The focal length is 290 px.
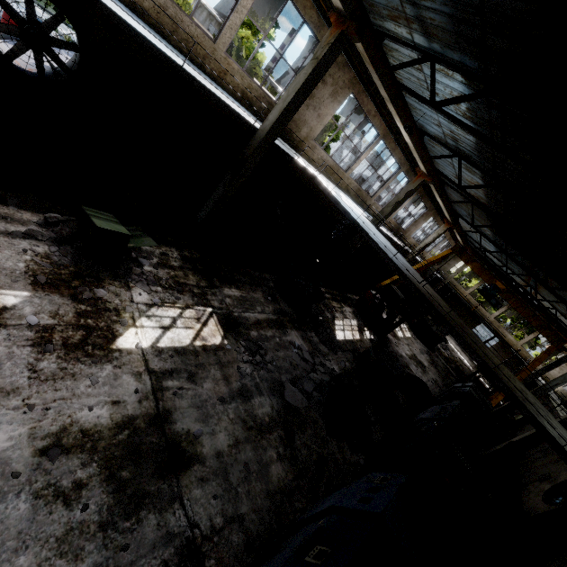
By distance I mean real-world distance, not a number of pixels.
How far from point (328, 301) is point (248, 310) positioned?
261 inches

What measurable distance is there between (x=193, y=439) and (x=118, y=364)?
6.39 ft

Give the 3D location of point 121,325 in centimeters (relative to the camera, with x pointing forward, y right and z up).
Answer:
(586, -331, -86)

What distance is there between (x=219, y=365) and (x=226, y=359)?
13.1 inches

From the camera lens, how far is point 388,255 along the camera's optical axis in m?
10.2

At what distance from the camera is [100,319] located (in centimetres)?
565

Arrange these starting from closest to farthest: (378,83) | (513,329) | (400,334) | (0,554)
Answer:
1. (0,554)
2. (378,83)
3. (400,334)
4. (513,329)

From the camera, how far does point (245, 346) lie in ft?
26.3

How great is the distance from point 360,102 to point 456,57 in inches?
211

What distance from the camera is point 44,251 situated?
19.2 ft

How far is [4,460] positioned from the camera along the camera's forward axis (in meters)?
3.52

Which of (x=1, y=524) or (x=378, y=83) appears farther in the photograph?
(x=378, y=83)

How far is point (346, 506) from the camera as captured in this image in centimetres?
490

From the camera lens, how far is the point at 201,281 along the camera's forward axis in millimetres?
8741

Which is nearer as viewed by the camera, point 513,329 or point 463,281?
point 513,329

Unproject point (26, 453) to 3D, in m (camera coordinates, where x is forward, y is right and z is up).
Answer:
(3.69, -3.30, -2.18)

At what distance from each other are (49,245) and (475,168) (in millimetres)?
18553

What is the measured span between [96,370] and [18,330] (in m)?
1.30

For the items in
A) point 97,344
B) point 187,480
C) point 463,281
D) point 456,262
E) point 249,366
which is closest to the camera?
point 187,480

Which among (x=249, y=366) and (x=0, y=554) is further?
(x=249, y=366)

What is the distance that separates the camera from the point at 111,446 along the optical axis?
14.2 ft

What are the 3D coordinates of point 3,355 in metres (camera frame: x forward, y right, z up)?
(4.21, -4.11, -1.07)

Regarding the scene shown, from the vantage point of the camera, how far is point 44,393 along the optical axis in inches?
167
